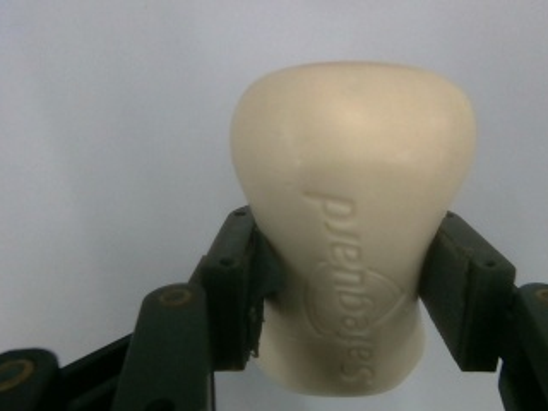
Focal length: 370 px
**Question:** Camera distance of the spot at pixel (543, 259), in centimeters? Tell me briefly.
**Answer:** It's roughly 15 cm from the lens.

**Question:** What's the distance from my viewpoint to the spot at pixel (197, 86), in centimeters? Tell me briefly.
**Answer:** 16 cm, roughly.

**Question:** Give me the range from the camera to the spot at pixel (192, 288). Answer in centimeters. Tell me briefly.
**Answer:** The spot at pixel (192, 288) sits about 7 cm away.

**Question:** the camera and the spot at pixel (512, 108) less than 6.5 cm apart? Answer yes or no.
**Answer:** no

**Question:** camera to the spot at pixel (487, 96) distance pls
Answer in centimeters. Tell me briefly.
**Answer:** Close to 15 cm.

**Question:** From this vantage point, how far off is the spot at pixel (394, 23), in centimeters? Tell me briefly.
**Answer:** The depth is 15 cm.

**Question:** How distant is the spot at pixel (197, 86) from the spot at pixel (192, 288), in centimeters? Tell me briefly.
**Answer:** About 11 cm apart.

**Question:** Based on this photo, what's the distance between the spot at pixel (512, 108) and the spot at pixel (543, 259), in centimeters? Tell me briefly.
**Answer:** Estimated: 7 cm.

